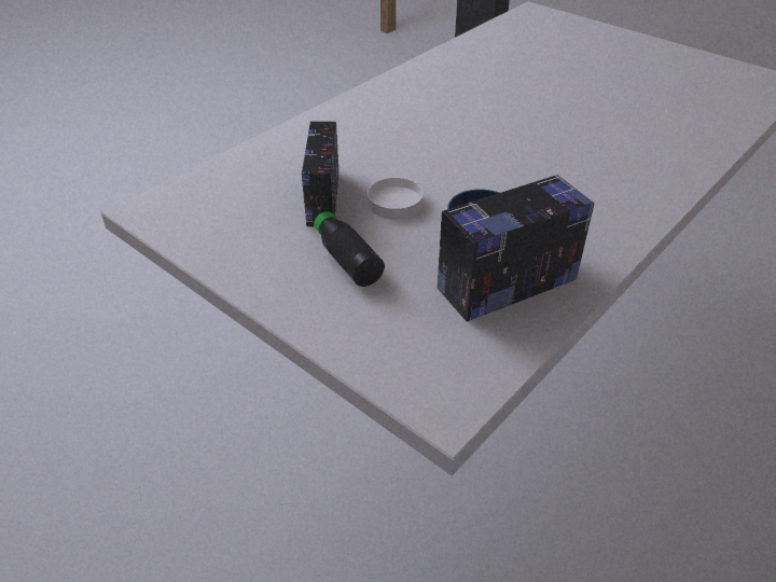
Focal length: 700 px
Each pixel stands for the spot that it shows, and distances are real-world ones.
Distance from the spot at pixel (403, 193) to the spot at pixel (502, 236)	11 inches
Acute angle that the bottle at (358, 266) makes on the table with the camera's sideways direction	59°
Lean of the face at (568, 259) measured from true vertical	0°
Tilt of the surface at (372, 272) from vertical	0°
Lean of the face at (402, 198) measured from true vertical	90°
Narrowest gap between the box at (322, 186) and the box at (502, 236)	7 inches
